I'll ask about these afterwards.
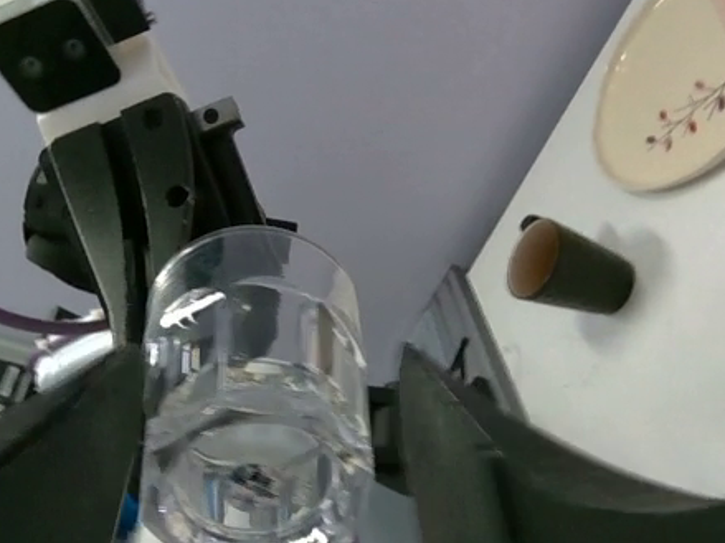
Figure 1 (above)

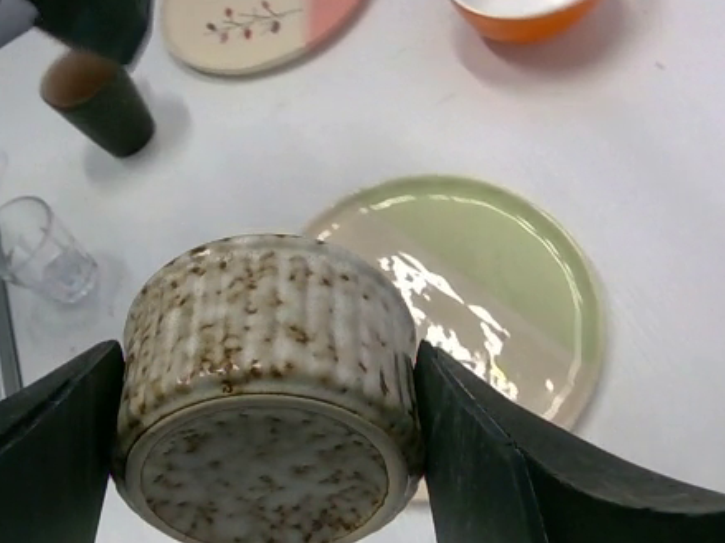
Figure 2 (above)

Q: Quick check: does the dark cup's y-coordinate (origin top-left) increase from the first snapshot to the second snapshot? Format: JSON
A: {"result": "no"}
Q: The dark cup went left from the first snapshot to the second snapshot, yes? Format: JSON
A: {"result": "yes"}
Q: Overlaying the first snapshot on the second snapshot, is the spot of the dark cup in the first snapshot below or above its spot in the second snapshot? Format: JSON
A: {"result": "below"}
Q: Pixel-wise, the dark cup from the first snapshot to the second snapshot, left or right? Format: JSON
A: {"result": "left"}
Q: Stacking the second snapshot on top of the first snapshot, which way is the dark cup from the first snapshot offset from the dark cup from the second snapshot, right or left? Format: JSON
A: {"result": "right"}
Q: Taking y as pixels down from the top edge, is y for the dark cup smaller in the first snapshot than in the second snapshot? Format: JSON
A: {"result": "no"}
